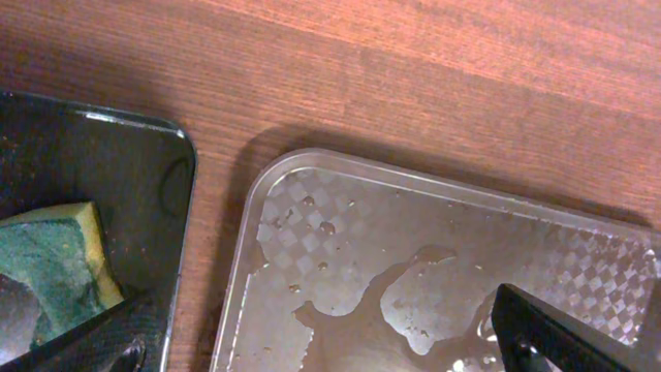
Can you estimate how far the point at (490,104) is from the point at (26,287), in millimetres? 368 millimetres.
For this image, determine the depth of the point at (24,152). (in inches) 8.5 inches.
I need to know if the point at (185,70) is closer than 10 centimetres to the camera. No.
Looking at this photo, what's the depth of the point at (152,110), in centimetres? 22.8 centimetres.
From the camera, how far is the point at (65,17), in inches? 8.4 inches.
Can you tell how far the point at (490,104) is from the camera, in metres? 0.276 metres.
